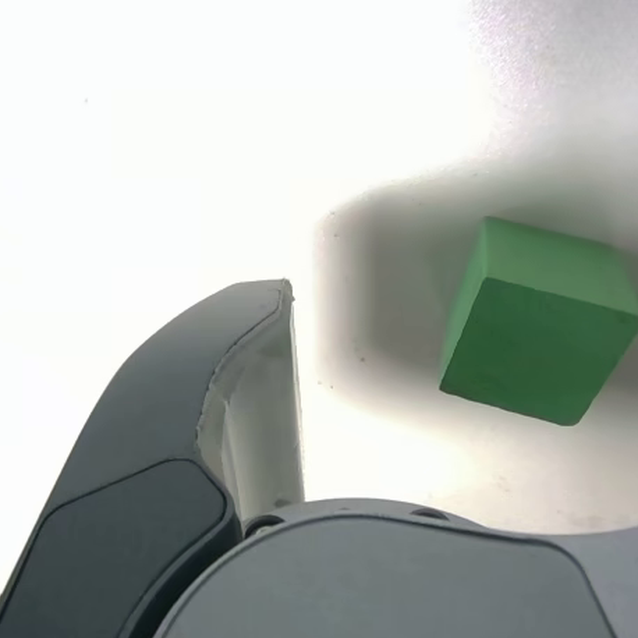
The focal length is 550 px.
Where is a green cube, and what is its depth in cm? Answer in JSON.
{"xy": [541, 337], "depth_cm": 13.7}
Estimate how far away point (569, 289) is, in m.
0.13
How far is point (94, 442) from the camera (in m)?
0.08
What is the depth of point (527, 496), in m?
0.23
